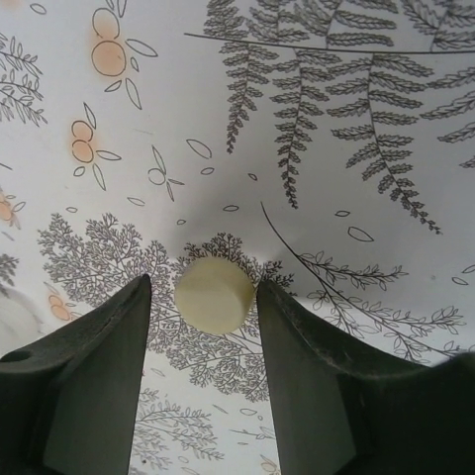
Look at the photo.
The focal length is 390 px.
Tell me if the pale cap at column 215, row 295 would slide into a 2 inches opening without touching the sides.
Yes
